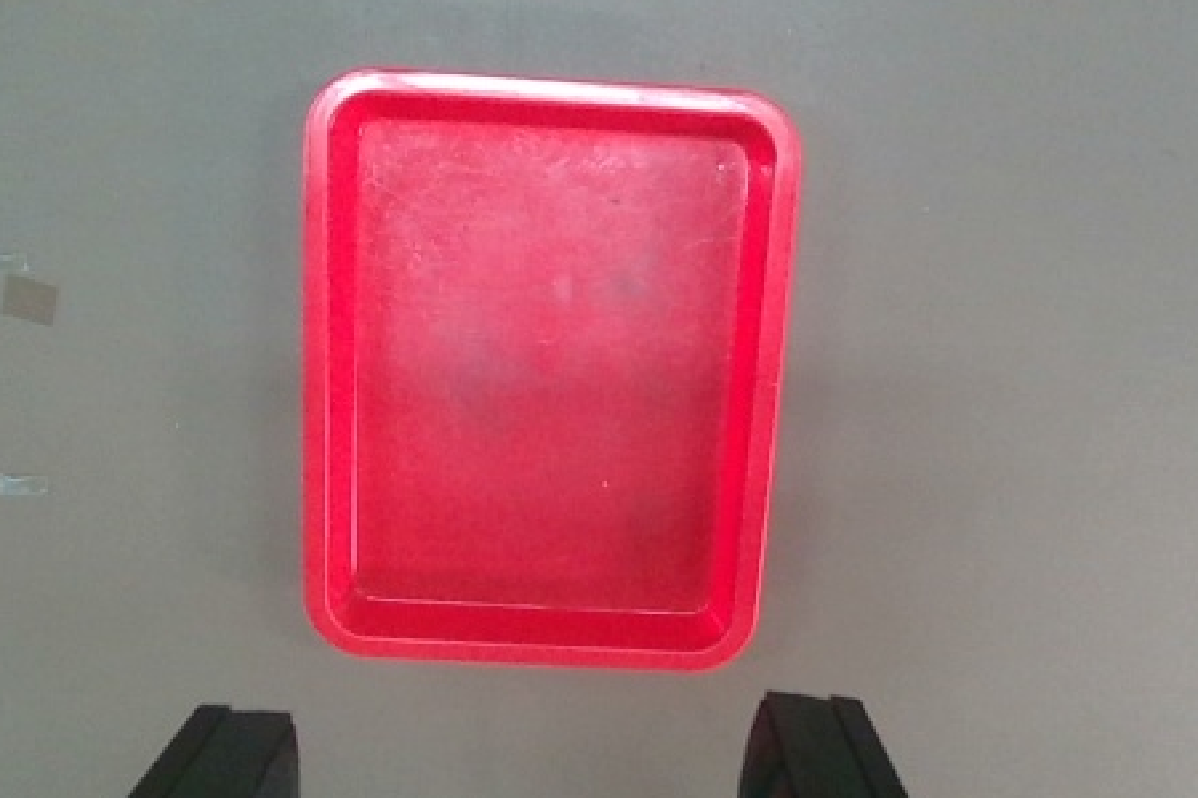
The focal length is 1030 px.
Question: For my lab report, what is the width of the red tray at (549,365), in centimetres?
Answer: Around 26.5 centimetres across.

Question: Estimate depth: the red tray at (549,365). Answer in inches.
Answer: Close to 23.5 inches.

